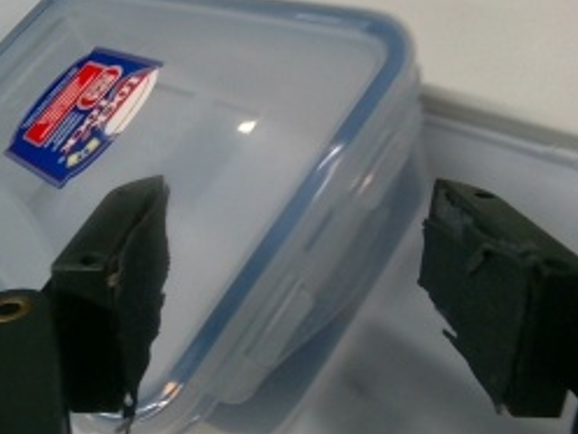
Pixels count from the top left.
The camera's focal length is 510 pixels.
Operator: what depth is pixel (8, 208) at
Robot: Pixel (8, 208) sits about 15.7 centimeters away.
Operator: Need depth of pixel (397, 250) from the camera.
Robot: The camera is 17.7 centimeters from pixel (397, 250).
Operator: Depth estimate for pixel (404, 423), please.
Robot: The camera is 14.9 centimeters from pixel (404, 423).
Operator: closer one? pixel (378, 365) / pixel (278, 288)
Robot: The nearer one is pixel (278, 288).
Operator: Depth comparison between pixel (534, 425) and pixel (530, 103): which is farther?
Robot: It would be pixel (530, 103).
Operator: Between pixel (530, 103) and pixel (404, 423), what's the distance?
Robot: I'd say 10.8 centimeters.
